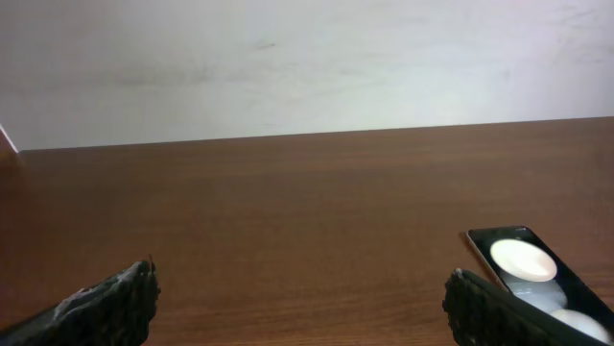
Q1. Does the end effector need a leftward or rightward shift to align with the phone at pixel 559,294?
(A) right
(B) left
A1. A

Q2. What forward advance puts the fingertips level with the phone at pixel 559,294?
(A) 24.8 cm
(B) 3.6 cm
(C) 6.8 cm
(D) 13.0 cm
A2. D

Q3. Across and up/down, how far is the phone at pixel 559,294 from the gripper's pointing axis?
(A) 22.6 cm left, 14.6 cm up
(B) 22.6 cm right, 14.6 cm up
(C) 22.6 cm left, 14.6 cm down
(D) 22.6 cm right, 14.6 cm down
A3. D

